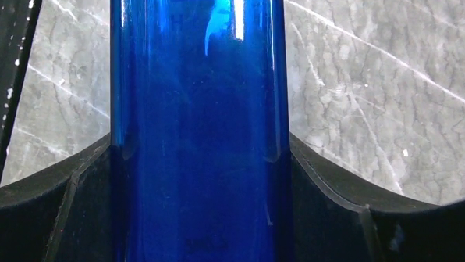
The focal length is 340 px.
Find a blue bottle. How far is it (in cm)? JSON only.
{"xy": [202, 232], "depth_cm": 10.7}
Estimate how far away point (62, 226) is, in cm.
8.3
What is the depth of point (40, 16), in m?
0.227
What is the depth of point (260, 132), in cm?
11.1
